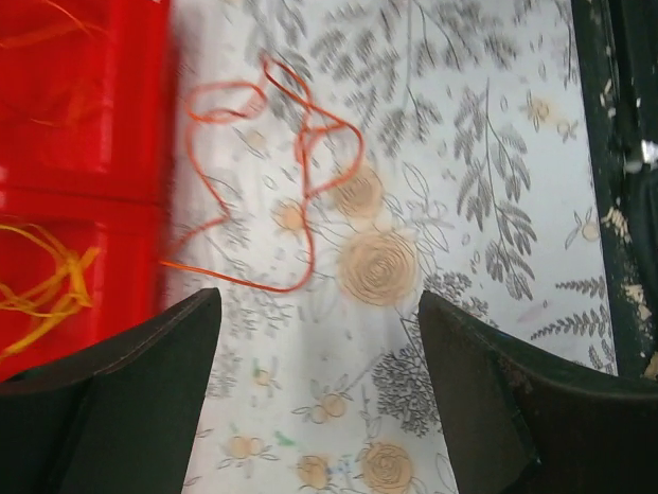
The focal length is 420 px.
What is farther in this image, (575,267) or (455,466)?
(575,267)

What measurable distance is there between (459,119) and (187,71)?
0.513 ft

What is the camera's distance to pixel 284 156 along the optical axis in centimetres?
22.9

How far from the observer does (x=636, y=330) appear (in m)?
0.20

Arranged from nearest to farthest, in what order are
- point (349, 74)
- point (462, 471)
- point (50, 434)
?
1. point (50, 434)
2. point (462, 471)
3. point (349, 74)

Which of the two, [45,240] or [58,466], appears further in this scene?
[45,240]

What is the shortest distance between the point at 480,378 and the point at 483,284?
0.12m

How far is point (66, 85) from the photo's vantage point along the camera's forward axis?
0.830 feet

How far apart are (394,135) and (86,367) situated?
18.1 cm

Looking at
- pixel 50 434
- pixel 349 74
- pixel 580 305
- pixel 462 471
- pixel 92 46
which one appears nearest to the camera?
pixel 50 434

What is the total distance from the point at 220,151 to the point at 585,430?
0.718 feet

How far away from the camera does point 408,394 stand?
0.21 metres

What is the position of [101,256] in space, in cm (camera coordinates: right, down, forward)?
(-11.0, 0.4, 19.8)

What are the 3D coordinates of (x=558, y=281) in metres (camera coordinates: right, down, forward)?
(0.112, 0.017, 0.203)

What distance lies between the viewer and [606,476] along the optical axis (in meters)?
0.06

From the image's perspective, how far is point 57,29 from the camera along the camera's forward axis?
0.822 feet

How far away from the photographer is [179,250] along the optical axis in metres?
0.24

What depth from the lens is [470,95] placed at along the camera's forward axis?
0.694ft

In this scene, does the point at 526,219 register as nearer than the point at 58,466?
No

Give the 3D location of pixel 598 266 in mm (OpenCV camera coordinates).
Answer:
(129, 9, 200)

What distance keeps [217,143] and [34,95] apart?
129 mm

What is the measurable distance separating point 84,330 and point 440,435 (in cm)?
21.4

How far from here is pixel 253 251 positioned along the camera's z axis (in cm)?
23.2
